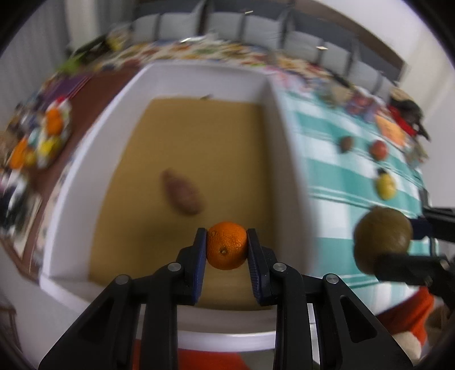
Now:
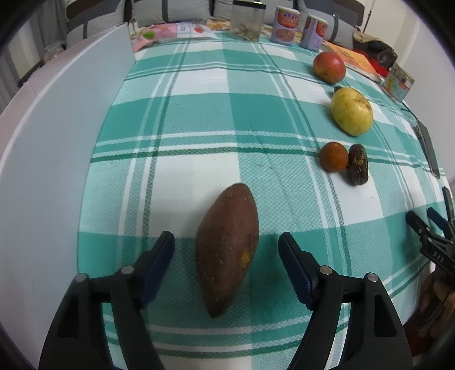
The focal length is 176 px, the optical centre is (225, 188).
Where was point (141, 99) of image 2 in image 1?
hidden
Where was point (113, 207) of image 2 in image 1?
hidden
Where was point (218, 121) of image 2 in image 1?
[338, 185]
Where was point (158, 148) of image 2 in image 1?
[318, 195]
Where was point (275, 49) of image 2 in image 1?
[348, 122]
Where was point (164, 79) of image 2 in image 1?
[301, 139]
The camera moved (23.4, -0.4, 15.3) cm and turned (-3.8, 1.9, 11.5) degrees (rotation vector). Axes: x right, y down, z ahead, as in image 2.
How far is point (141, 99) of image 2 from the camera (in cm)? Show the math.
Match in image 1: hidden, so can't triangulate
Estimated depth ≈ 19.7 cm
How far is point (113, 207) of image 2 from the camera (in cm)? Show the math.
Match in image 1: hidden, so can't triangulate
Estimated depth ≈ 13.3 cm
